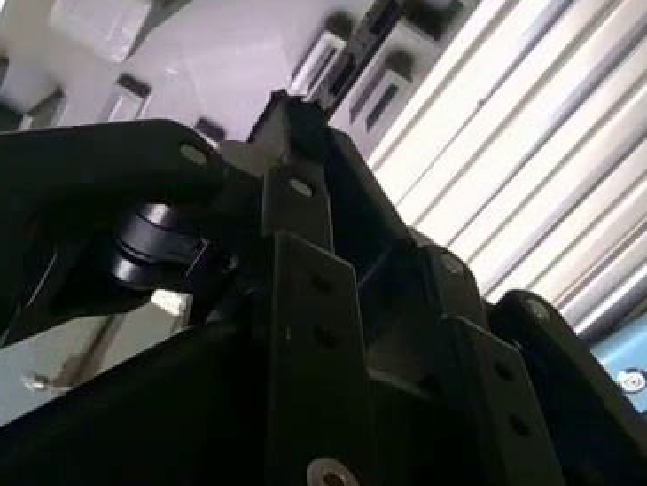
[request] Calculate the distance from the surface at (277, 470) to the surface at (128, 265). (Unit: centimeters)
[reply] Looks like 5.2 cm.
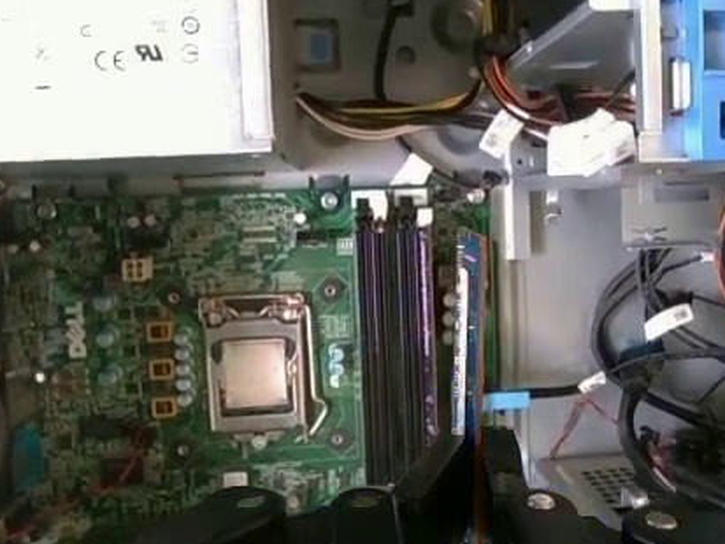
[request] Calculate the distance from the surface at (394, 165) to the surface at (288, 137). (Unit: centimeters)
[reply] Looks like 10.0 cm.
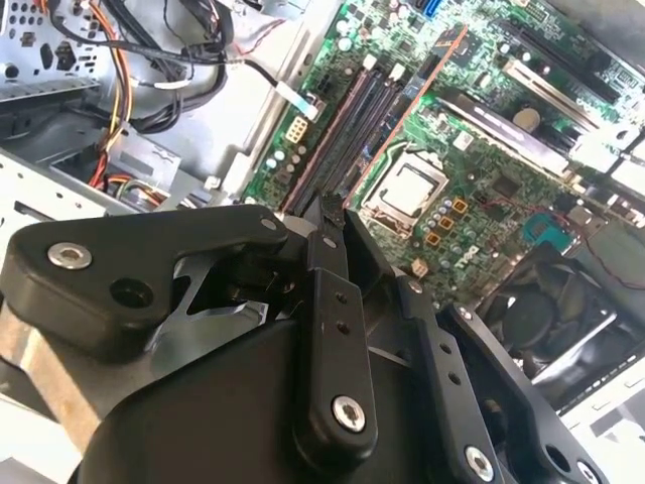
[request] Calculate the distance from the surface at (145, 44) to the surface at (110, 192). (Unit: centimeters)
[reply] Looks like 12.3 cm.
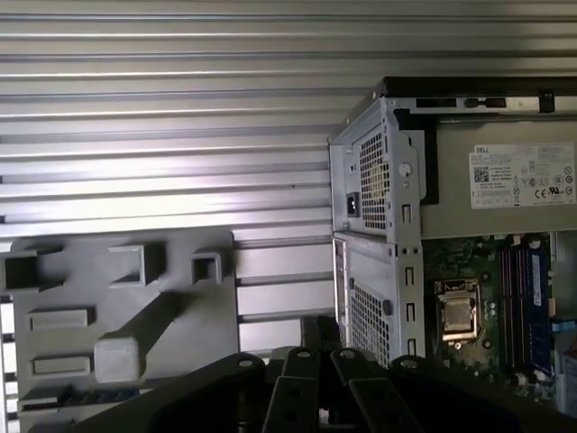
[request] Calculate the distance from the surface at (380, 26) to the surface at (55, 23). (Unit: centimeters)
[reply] Looks like 33.6 cm.
